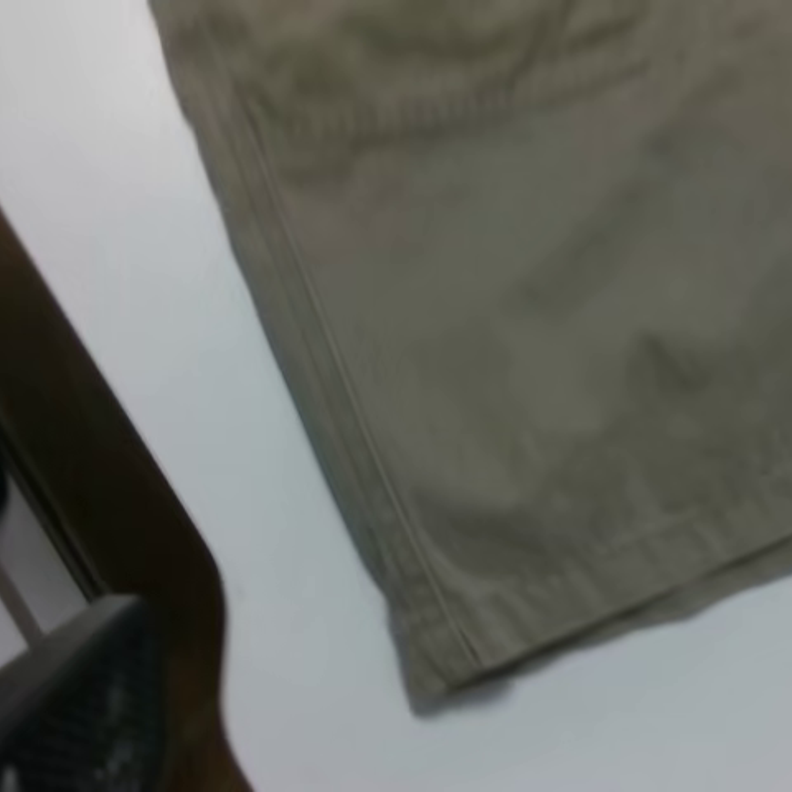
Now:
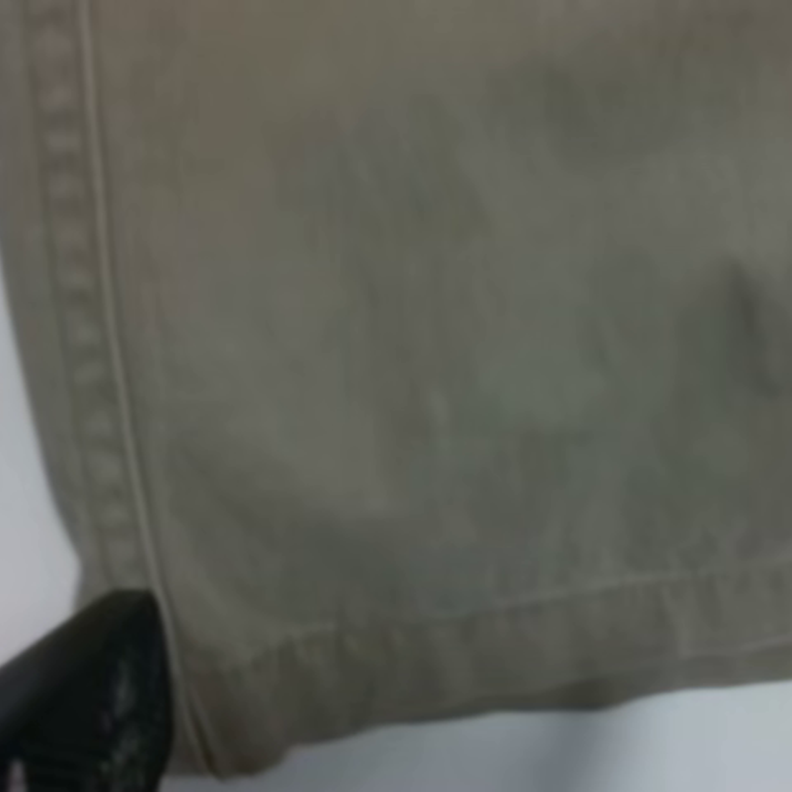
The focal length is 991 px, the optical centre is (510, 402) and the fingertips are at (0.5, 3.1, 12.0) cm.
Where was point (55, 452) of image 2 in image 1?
[361, 521]
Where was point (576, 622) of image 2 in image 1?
[649, 552]
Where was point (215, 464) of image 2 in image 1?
[433, 496]
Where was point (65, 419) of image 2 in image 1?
[362, 500]
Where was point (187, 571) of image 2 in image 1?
[436, 556]
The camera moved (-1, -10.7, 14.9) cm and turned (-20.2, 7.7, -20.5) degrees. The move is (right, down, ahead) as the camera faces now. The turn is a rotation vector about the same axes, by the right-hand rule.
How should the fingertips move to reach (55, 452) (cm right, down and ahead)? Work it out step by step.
In image 1: (361, 521)
Lens distortion: small
Corrected for the turn = (361, 521) rotated by (20.2, -7.7, 20.5) degrees = (246, 82)
Disparity in y = 82 - 452 = -370 px
Pixels from centre = 82 - 402 = -320 px
Depth = (focal length · move down - pixels from centre · move ahead) / disparity = (991 · (-10.7) - (-320) · 14.9) / (-370) = (-10603.7 - (-4768)) / (-370) = -5835.7 / (-370) = 15.8 cm
Right of the camera = (x - centre x) · depth / focal length = (55 - 510) · 15.8 / 991 = -7.3 cm
Down from the camera = (y - centre y) · depth / focal length = (452 - 402) · 15.8 / 991 = 0.8 cm
Offset = (right, down, depth) - fingertips = (-7.3, 0.8, 15.8) - (0.5, 3.1, 12.0) = (-7.8, -2.3, 3.8) cm
If I closed now, would that point be between the fingertips? no
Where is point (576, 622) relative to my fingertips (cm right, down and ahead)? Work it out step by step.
In image 1: (649, 552)
Lens distortion: small
Corrected for the turn = (649, 552) rotated by (20.2, -7.7, 20.5) degrees = (518, 221)
Disparity in y = 221 - 622 = -401 px
Pixels from centre = 221 - 402 = -181 px
Depth = (focal length · move down - pixels from centre · move ahead) / disparity = (991 · (-10.7) - (-181) · 14.9) / (-401) = (-10603.7 - (-2696.9)) / (-401) = -7906.8 / (-401) = 19.7 cm
Right of the camera = (x - centre x) · depth / focal length = (576 - 510) · 19.7 / 991 = 1.3 cm
Down from the camera = (y - centre y) · depth / focal length = (622 - 402) · 19.7 / 991 = 4.4 cm
Offset = (right, down, depth) - fingertips = (1.3, 4.4, 19.7) - (0.5, 3.1, 12.0) = (0.8, 1.3, 7.7) cm
If I closed now, would that point be between the fingertips? no
